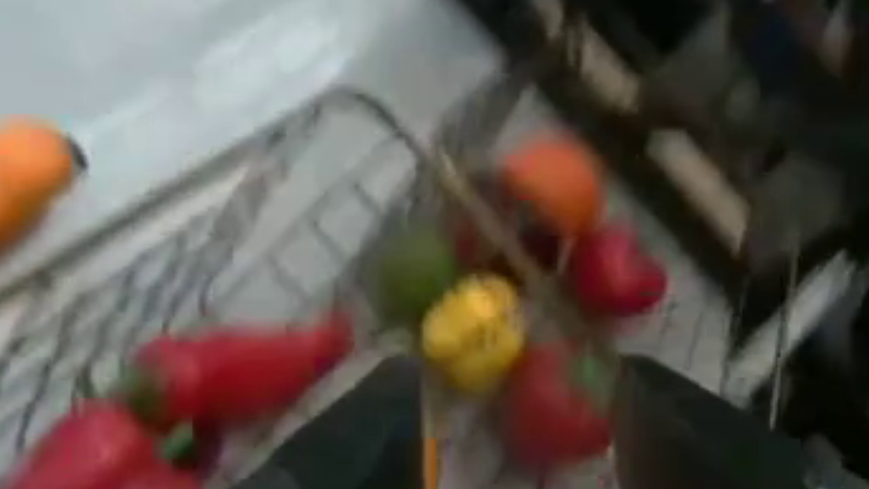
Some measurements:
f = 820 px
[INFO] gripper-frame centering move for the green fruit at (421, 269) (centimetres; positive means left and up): 2.3, -10.1
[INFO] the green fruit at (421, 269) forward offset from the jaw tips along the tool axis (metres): 0.311
